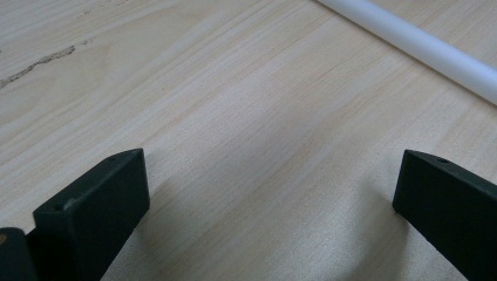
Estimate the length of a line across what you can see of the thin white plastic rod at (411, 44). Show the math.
Real size ≈ 1.3 cm
Edge pixels: (407, 53), (420, 30)
Size in the image = √((420 − 407)² + (53 − 30)²) = 26 px
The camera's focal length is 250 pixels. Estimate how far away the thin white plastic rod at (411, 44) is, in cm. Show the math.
Distance = focal length × real size ÷ size in the image = 250 × 1.3 ÷ 26 = 12.5 cm
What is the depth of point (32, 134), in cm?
10.9
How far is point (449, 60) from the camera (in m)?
0.123
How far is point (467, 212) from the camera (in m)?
0.062
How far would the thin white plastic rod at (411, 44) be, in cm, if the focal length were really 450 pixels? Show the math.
Distance = focal length × real size ÷ size in the image = 450 × 1.3 ÷ 26 = 22.5 cm
